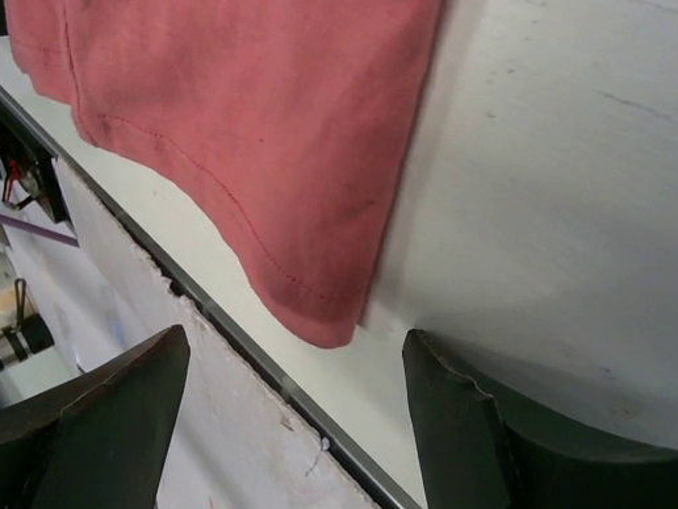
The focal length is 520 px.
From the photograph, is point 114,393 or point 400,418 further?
point 400,418

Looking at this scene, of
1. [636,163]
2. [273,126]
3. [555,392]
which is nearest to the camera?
[636,163]

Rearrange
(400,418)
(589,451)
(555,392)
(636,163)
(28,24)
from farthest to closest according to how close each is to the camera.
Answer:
1. (28,24)
2. (400,418)
3. (555,392)
4. (636,163)
5. (589,451)

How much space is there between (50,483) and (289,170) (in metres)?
0.095

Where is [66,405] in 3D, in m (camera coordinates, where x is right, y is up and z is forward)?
(-0.047, -0.026, 0.084)

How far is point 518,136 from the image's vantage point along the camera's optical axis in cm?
10.1

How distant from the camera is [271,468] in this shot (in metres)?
0.290

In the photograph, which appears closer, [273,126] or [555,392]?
[555,392]

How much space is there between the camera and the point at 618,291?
99mm

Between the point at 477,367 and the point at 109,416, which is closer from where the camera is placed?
the point at 109,416

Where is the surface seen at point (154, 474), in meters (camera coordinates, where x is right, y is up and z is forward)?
(-0.044, -0.052, 0.117)

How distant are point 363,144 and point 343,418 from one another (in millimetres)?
122

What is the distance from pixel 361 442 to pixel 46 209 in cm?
35.8

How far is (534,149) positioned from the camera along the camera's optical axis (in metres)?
0.100

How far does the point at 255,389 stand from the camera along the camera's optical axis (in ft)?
0.804

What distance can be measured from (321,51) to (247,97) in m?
0.038

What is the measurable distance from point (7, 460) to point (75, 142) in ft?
0.959

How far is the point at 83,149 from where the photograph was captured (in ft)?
0.997

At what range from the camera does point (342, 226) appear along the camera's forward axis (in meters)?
0.138

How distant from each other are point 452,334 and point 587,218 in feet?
0.166

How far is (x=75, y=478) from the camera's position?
3.05 inches

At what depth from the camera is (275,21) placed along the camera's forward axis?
12.7 cm

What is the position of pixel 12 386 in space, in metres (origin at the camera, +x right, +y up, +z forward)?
(-1.619, -0.650, 2.435)
